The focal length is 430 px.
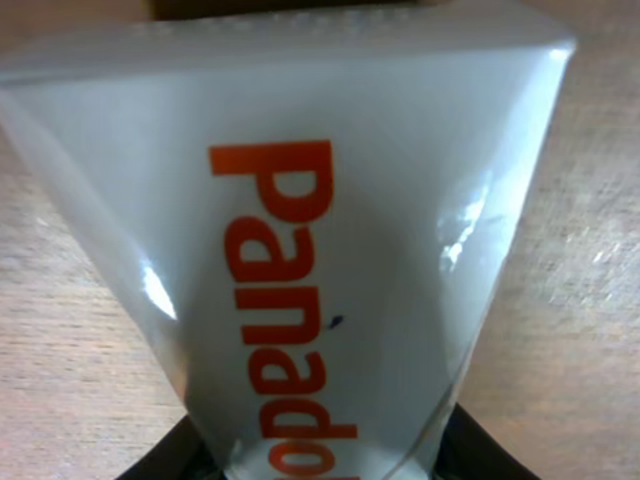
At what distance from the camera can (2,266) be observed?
9.4 cm

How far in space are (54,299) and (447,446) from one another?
89 mm

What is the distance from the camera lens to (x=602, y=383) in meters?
0.107

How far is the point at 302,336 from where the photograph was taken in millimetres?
60

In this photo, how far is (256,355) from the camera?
0.062 m

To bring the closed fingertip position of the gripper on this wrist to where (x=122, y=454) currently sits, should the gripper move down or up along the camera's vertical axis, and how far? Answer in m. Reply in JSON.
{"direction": "down", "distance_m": 0.035}

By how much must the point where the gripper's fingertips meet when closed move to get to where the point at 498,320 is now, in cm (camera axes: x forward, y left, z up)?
(0.1, -3.8, 1.6)

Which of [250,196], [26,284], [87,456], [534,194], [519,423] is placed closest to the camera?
[250,196]

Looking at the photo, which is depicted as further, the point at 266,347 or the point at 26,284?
the point at 26,284

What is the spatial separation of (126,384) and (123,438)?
28mm

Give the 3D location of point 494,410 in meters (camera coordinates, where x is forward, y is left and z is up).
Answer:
(0.116, -0.047, -0.046)

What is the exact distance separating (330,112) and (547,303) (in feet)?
0.235

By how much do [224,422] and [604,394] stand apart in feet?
0.326

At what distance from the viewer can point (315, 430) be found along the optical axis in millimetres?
68

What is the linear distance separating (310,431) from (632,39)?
7.6 cm

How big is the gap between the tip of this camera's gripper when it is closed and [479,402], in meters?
0.046

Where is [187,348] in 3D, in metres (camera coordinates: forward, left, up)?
(0.063, 0.019, -0.016)

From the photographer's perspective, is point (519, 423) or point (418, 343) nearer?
point (418, 343)

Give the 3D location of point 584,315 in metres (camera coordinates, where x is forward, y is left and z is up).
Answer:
(0.094, -0.059, -0.017)

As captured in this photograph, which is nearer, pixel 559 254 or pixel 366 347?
pixel 366 347

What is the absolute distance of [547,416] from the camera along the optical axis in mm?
117

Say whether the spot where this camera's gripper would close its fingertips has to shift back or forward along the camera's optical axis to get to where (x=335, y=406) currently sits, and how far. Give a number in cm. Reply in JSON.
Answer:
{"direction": "back", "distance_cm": 2.9}

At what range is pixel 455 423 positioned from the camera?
68 mm

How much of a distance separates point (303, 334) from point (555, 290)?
2.36 inches

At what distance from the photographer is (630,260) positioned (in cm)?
8.4

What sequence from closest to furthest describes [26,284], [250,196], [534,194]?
1. [250,196]
2. [534,194]
3. [26,284]

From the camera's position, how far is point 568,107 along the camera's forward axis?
0.221 feet
